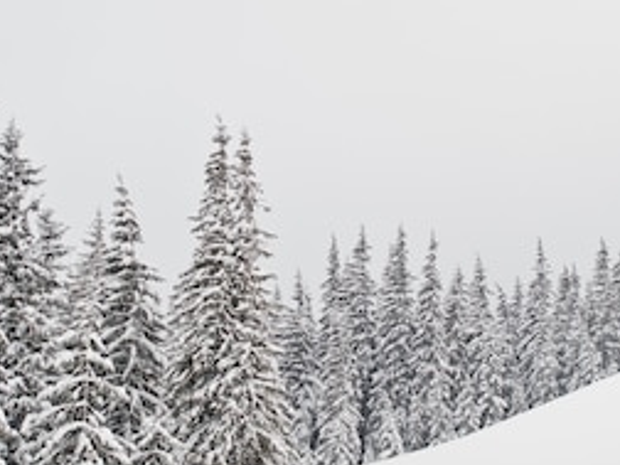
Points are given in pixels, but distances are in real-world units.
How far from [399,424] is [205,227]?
117 feet

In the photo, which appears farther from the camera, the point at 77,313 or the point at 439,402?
the point at 439,402

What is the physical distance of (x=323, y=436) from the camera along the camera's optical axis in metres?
55.6

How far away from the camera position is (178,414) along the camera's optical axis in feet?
100

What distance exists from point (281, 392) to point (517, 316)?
171 ft

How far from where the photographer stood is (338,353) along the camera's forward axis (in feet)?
182

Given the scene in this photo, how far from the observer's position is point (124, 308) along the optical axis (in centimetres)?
2372

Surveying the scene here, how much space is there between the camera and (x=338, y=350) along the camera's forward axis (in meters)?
55.5

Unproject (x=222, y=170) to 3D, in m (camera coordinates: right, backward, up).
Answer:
(-3.53, -30.40, 2.47)

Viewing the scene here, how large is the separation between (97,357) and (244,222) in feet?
41.5

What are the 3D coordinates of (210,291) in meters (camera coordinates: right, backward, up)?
(-3.95, -29.89, -2.34)

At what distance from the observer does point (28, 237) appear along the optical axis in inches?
905

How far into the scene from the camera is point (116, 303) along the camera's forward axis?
23.8m

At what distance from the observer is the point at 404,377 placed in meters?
61.6

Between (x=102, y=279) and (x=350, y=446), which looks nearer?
(x=102, y=279)

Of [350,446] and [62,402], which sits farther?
[350,446]

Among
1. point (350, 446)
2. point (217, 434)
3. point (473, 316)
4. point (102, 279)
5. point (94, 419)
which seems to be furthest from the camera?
point (473, 316)

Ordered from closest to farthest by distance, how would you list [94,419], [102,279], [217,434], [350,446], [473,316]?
1. [94,419]
2. [102,279]
3. [217,434]
4. [350,446]
5. [473,316]

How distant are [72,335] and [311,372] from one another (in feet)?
136

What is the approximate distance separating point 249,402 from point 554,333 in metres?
49.4

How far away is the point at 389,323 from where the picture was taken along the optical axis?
61.8 m

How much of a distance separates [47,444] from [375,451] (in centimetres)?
4113

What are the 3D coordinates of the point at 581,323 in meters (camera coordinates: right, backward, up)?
(25.52, -72.39, -8.56)
